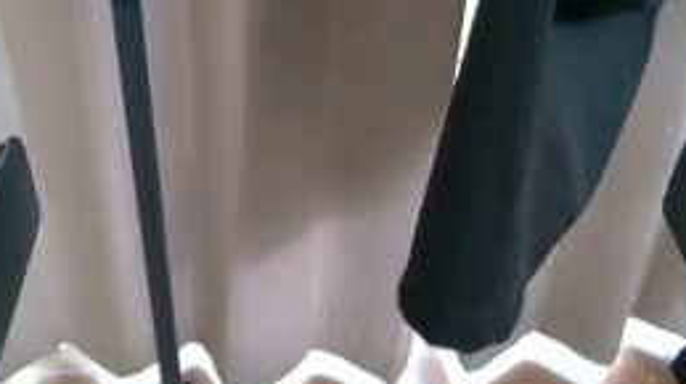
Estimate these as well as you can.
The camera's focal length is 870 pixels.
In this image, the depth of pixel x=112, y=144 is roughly 1005 mm.
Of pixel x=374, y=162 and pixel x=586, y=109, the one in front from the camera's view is pixel x=586, y=109.
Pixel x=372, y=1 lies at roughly 927 mm from the camera.
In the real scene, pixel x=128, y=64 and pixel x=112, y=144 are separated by 339 mm, point to point.
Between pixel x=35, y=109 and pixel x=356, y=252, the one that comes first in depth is pixel x=35, y=109.
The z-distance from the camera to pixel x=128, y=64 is 684 mm.
